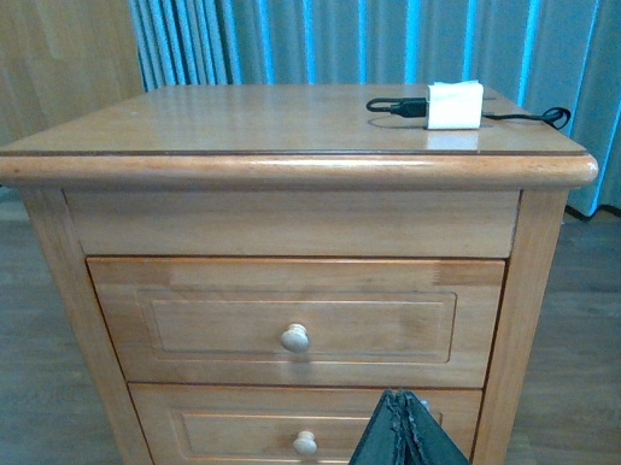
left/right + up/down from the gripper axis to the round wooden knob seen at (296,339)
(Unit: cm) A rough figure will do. left by 6 centimeters; down by 18 centimeters
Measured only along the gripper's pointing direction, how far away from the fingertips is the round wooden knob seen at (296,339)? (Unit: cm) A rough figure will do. 28 centimeters
